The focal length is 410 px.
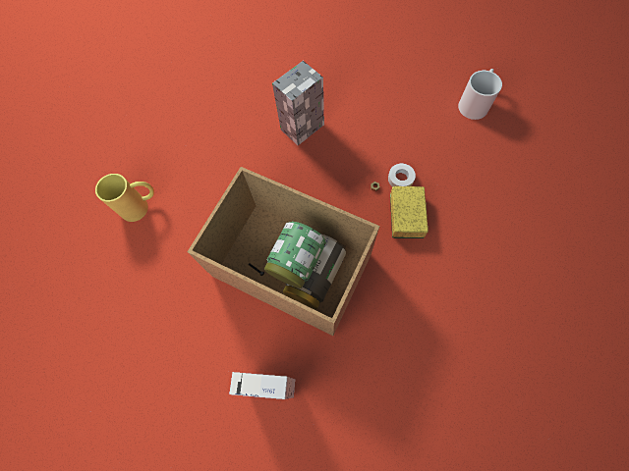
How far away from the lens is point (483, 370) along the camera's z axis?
822mm

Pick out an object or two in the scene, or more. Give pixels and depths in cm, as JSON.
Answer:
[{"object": "mug", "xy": [128, 201], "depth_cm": 89.5}, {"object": "box", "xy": [261, 386], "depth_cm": 66.6}]

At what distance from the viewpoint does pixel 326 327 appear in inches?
30.76

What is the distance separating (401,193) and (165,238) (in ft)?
1.816

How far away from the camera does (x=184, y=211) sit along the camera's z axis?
0.972 meters

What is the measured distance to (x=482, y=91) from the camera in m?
1.039

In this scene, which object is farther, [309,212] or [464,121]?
[464,121]

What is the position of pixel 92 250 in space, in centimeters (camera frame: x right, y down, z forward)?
(-51.3, 3.5, 94.4)

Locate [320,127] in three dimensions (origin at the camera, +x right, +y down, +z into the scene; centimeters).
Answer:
(1.6, -27.7, 104.1)

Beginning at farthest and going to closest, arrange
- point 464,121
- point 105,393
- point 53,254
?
point 464,121 → point 53,254 → point 105,393

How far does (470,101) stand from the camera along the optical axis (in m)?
0.992

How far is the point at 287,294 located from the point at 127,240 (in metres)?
0.410

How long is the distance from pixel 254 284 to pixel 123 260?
0.389 meters

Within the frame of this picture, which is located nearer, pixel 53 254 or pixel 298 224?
pixel 298 224

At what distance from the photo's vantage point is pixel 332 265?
0.834 m

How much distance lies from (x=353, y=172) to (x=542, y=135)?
48.0cm

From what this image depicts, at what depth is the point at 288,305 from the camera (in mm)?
762

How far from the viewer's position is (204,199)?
98.2 centimetres
